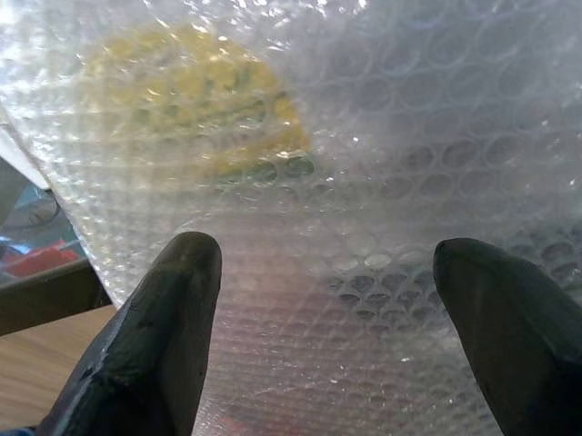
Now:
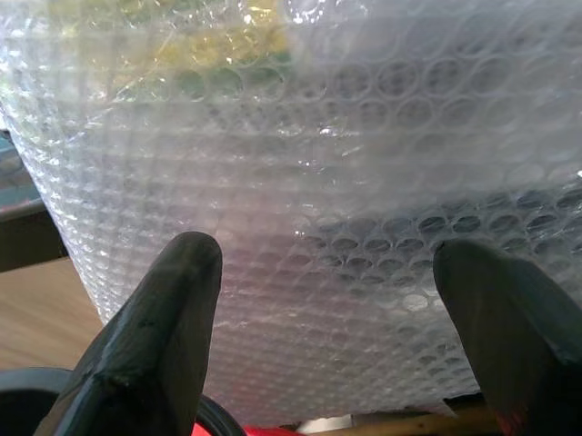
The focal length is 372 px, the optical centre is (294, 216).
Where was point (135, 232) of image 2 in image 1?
hidden
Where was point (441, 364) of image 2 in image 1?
[474, 420]
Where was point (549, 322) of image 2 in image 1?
on the gripper
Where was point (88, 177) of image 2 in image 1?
hidden
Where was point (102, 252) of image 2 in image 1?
hidden
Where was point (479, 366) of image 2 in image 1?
on the gripper
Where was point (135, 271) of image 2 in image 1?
hidden
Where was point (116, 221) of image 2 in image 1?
hidden
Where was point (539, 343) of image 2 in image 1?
on the gripper
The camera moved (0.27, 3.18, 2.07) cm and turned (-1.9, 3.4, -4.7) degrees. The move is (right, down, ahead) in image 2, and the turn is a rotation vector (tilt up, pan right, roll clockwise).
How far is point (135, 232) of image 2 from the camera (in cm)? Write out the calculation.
Match in image 1: hidden, so can't triangulate
Depth by eye ≈ 14.4 cm
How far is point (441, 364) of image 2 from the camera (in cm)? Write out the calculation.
Match in image 1: (474, 420)
Lens distortion: small
With the camera's turn undone = (474, 420) rotated by (1.9, -3.4, 4.7) degrees = (429, 412)
Parallax in y = 412 - 364 = 48 px
Pixels from centre = 412 - 216 = 196 px
Depth = (focal length * move down - pixels from centre * move ahead) / parallax = (372 * 3.18 - 196 * 2.07) / 48 = (1182.96 - 405.72) / 48 = 777.24 / 48 = 16.2 cm
